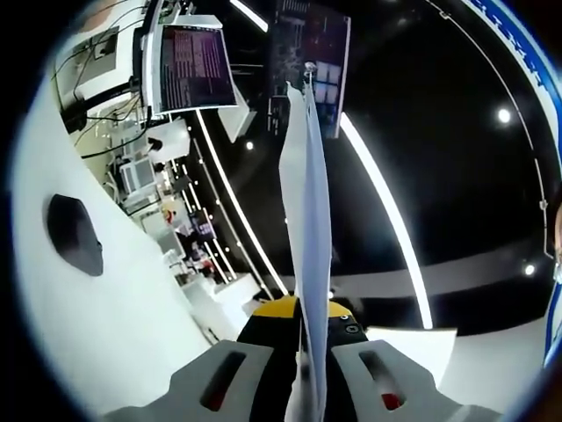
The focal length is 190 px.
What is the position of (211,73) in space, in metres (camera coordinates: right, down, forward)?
(-0.231, -0.367, 0.349)

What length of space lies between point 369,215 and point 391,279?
1.01 meters

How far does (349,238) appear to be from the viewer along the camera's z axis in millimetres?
2686

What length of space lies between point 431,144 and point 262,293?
611.8cm

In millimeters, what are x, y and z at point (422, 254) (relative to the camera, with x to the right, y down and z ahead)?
(1581, 544, 1909)

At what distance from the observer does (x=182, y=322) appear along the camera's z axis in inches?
16.27

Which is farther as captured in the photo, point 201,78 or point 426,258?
point 426,258

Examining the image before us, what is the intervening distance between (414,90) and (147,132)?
7208mm

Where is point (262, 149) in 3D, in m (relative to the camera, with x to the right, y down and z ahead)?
(-0.661, -1.155, 3.247)

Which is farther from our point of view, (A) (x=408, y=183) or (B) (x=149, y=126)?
(B) (x=149, y=126)

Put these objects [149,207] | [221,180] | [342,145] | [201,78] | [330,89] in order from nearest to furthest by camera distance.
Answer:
[201,78] < [330,89] < [342,145] < [149,207] < [221,180]

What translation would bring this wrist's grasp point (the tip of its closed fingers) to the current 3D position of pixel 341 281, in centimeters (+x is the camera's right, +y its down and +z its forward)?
(77.2, 119.7, 294.1)

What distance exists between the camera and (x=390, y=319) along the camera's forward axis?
258.3 centimetres

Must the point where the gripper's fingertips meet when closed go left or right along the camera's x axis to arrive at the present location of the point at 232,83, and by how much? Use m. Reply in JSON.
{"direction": "left", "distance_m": 0.182}

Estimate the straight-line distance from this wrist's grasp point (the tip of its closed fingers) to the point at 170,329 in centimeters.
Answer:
37.8

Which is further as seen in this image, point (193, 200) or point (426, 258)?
point (193, 200)

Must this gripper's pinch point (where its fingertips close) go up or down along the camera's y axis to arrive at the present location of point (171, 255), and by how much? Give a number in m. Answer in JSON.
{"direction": "down", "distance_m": 0.199}

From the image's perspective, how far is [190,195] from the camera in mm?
5954

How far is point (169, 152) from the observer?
507.9 cm

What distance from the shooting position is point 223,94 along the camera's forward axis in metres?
0.39

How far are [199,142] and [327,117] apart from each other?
5.78 m

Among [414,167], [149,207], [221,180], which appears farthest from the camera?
[221,180]

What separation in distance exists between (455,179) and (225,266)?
21.696 feet

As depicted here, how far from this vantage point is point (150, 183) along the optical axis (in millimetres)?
2072

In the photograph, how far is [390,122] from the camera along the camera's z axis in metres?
1.76

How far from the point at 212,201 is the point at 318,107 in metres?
5.89

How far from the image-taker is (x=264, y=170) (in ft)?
11.25
